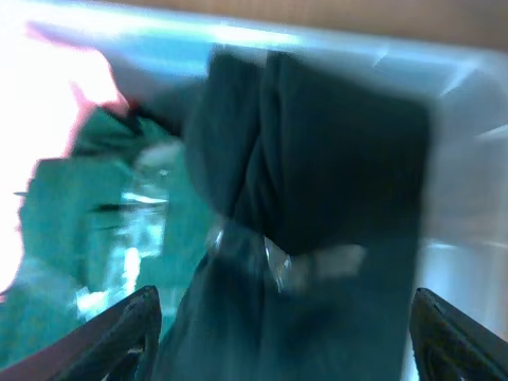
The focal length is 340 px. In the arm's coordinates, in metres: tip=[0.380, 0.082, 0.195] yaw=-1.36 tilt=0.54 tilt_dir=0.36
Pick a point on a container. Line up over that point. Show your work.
Container: pixel (479, 86)
Spot straight below the gripper: (306, 255)
Offset right in the image ≈ 0.091 m
Offset up in the image ≈ 0.096 m
Image right, in the arm's axes = (cos(yaw), sin(yaw)) = (cos(-1.36), sin(-1.36)) = (0.209, -0.978)
Image up, in the arm's axes = (-sin(yaw), cos(yaw)) = (0.978, 0.209)
Move = offset right · image right + offset up · image up = 0.091 · (0.209, -0.978) + 0.096 · (0.978, 0.209) = (0.113, -0.069) m
New position = tip + move = (0.380, 0.082) + (0.113, -0.069) = (0.493, 0.013) m
Distance to move = √(0.113² + (-0.069)²) = 0.132 m
Already lined up (within 0.02 m)? 0.132 ≥ 0.02, so no
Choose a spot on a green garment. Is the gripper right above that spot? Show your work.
Green garment: pixel (70, 216)
Spot straight below the gripper: (306, 255)
Offset right in the image ≈ -0.108 m
Offset up in the image ≈ 0.028 m
Image right, in the arm's axes = (cos(yaw), sin(yaw)) = (cos(-1.36), sin(-1.36)) = (0.209, -0.978)
Image up, in the arm's axes = (-sin(yaw), cos(yaw)) = (0.978, 0.209)
Move = offset right · image right + offset up · image up = -0.108 · (0.209, -0.978) + 0.028 · (0.978, 0.209) = (0.005, 0.111) m
New position = tip + move = (0.380, 0.082) + (0.005, 0.111) = (0.385, 0.193) m
Distance to move = √(0.005² + 0.111²) = 0.111 m
Lined up (within 0.02 m)? 0.111 ≥ 0.02, so no
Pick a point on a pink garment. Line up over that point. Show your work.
Pink garment: pixel (30, 83)
Spot straight below the gripper: (306, 255)
Offset right in the image ≈ -0.152 m
Offset up in the image ≈ 0.103 m
Image right, in the arm's axes = (cos(yaw), sin(yaw)) = (cos(-1.36), sin(-1.36)) = (0.209, -0.978)
Image up, in the arm's axes = (-sin(yaw), cos(yaw)) = (0.978, 0.209)
Move = offset right · image right + offset up · image up = -0.152 · (0.209, -0.978) + 0.103 · (0.978, 0.209) = (0.069, 0.170) m
New position = tip + move = (0.380, 0.082) + (0.069, 0.170) = (0.449, 0.252) m
Distance to move = √(0.069² + 0.170²) = 0.183 m
Already lined up (within 0.02 m)? 0.183 ≥ 0.02, so no
